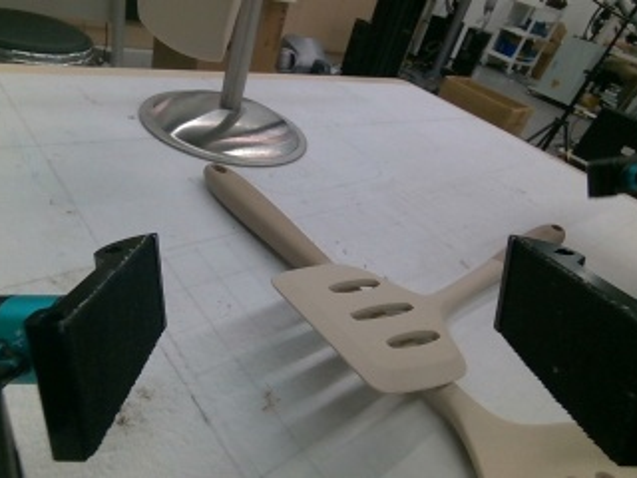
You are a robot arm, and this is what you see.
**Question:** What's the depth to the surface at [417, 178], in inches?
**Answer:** Depth: 16.5 in.

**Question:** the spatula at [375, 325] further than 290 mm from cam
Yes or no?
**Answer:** no

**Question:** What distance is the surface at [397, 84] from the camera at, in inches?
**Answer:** Maybe 27.8 in.

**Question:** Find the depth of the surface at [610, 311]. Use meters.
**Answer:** The camera is 0.072 m from the surface at [610, 311].

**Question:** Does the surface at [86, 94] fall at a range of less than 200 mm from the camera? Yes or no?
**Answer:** no

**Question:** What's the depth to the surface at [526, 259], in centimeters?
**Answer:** The depth is 9.4 cm.

